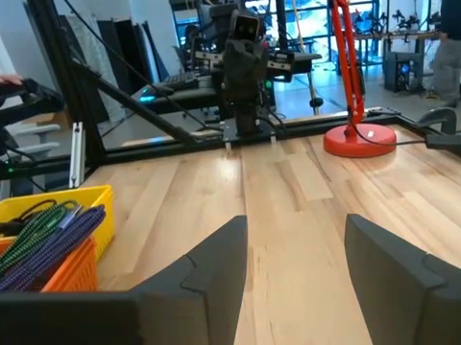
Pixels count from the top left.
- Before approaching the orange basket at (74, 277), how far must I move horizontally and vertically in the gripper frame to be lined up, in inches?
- Move the gripper 7.5 inches left and 5.3 inches down.
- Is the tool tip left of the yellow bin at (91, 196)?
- no
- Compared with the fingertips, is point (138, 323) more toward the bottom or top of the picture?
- Point (138, 323) is nearer the bottom of the picture than the fingertips.
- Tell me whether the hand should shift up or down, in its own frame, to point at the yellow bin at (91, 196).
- For pointing at the yellow bin at (91, 196), the required vertical shift in the end effector's frame is down.
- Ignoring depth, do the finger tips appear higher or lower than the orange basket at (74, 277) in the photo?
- In the photo, the finger tips appear higher than the orange basket at (74, 277).
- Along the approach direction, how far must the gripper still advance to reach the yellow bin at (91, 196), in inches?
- It's 11.3 inches.
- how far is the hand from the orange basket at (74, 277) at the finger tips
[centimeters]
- Roughly 27.2 centimeters.
